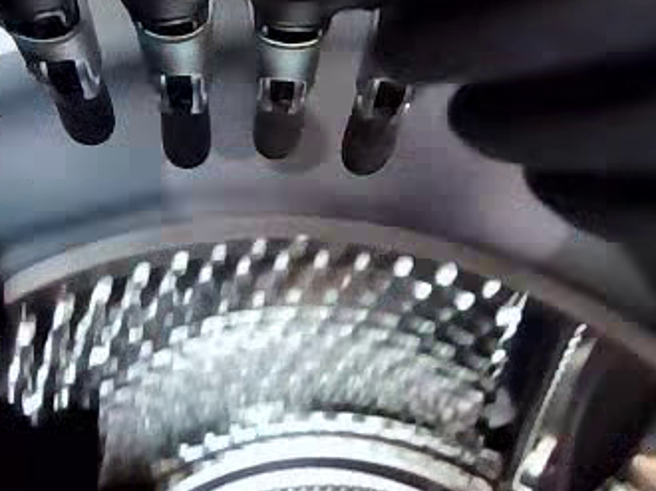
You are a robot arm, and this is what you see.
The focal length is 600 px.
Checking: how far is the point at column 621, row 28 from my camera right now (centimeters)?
6cm.
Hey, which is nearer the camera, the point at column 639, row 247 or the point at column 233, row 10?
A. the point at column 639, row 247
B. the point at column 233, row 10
A
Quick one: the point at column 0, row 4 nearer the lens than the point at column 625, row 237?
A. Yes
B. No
B
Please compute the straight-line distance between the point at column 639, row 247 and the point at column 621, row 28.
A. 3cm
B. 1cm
A
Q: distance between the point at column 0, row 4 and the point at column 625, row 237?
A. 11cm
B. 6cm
A
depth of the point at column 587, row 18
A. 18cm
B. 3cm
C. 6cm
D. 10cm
C
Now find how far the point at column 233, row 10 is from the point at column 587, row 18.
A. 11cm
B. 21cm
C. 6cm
A
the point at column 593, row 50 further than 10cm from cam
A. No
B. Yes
A
